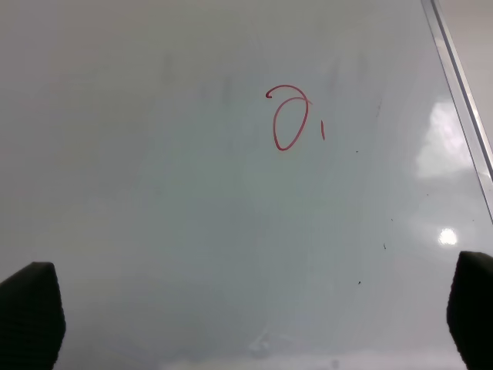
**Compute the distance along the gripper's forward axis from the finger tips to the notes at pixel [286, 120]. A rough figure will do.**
35 centimetres

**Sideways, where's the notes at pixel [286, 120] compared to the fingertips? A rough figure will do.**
right by 4 centimetres

